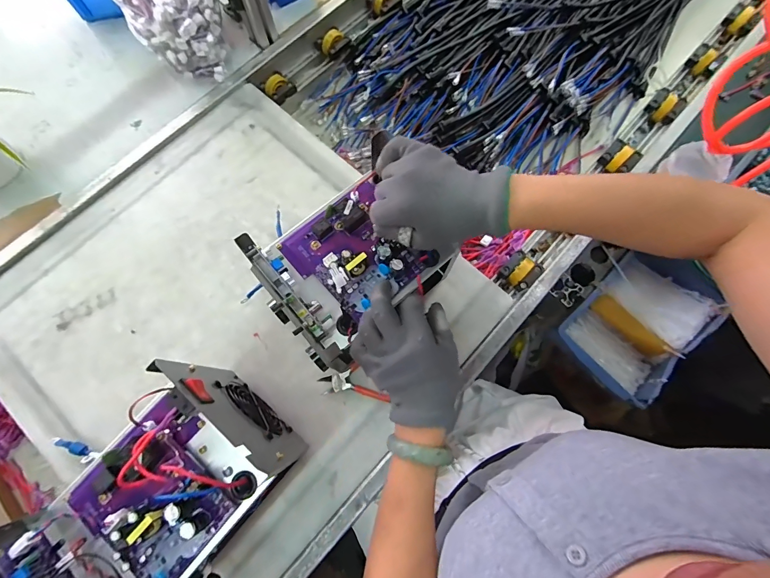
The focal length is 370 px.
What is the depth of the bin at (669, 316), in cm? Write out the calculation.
Endpoints: (696, 263), (594, 379)
True size ≈ 25.3 cm
Size in the image = sqrt((696 - 594)^2 + (379 - 263)^2) = 154 px
Depth = focal length * true size / size in the image = 370 * 25.3 / 154 = 60.8 cm
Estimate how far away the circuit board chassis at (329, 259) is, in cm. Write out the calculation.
Endpoints: (234, 239), (349, 367)
True size ≈ 18.8 cm
Size in the image = sqrt((349 - 234)^2 + (367 - 239)^2) = 172 px
Depth = focal length * true size / size in the image = 370 * 18.8 / 172 = 40.4 cm
